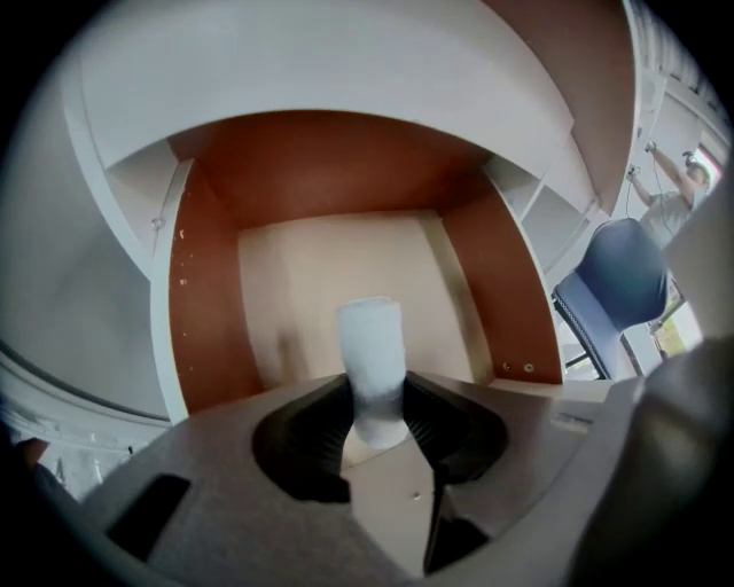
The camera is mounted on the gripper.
Question: Could you estimate how far the spot at x=400, y=257 is from the camera (m)?
Answer: About 0.20 m

Question: For my depth test, please say which of the spot at x=345, y=327 and the spot at x=420, y=321 is the farther object.
Answer: The spot at x=420, y=321

Question: Locate the drawer and estimate the distance from the camera (m).
Answer: x=209, y=300, 0.09 m

